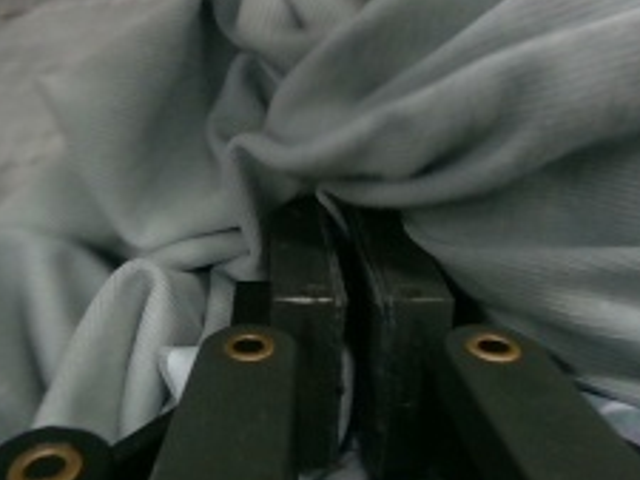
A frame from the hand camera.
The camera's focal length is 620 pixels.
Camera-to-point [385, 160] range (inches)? 3.3
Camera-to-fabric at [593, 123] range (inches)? 2.7
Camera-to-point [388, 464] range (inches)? 3.2
